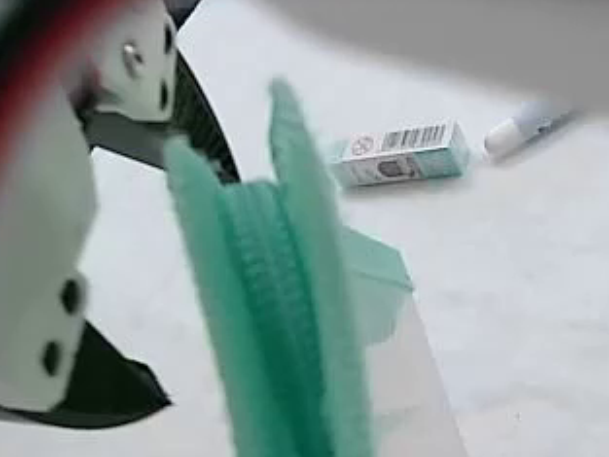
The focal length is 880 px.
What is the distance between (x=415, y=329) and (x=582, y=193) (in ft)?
0.250

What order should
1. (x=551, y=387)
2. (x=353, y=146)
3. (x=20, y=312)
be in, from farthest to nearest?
(x=353, y=146) > (x=551, y=387) > (x=20, y=312)

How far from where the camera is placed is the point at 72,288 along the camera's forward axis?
5.83 inches

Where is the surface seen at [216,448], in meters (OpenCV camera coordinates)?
(-0.032, 0.080, 0.319)

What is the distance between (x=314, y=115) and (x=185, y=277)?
0.306ft

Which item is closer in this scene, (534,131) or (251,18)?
(534,131)

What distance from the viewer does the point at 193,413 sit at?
33.4cm

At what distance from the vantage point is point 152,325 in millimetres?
375

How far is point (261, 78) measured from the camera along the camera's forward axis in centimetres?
44.1

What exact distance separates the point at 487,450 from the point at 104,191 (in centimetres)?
25.4

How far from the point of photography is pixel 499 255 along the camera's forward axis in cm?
30.7

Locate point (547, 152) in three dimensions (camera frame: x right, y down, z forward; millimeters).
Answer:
(90, -28, 325)

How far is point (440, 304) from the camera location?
0.308 metres

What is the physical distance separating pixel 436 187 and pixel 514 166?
1.24 inches

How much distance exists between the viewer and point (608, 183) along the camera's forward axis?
303 mm

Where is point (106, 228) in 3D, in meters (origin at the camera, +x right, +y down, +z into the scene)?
(-0.093, 0.001, 0.429)

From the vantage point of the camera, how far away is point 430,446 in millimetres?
275

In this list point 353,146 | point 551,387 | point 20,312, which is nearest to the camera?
point 20,312

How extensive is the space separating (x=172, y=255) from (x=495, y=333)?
0.536ft

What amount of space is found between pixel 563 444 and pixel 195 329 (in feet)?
0.537

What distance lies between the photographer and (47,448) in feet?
1.193

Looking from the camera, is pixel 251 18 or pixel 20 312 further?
pixel 251 18
